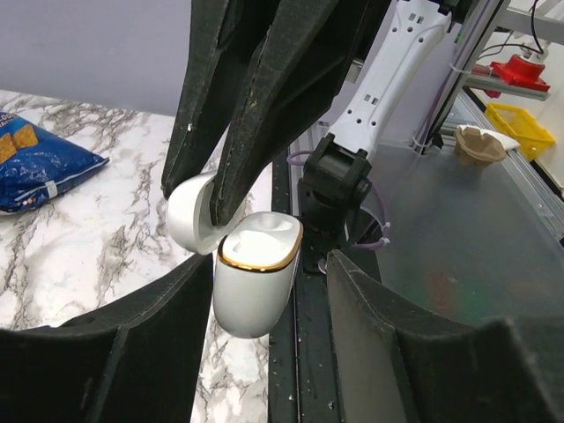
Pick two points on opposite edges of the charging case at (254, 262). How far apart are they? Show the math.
Physical size ≈ 4.3 cm
Edges: (239, 338), (265, 211)
Size in the image = √((265 - 239)² + (338 - 211)²) = 130 px
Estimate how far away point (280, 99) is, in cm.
11.1
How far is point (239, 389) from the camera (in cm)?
36.1
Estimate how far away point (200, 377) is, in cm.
36.1
